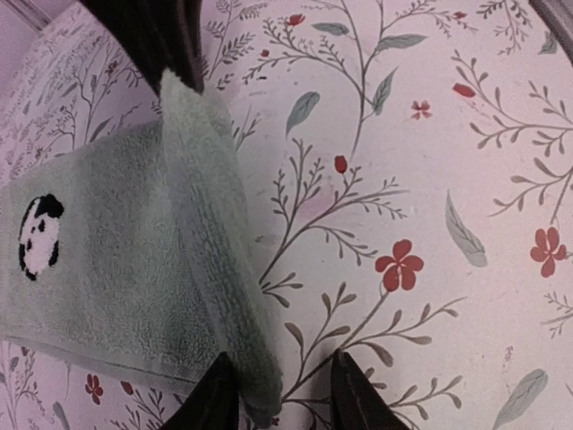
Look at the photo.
gripper lateral delta to the black-and-white panda motif	171 millimeters to the left
required lateral move for the green towel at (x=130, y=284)	left
approach-axis distance from the gripper tips to the black-and-white panda motif	74 millimeters
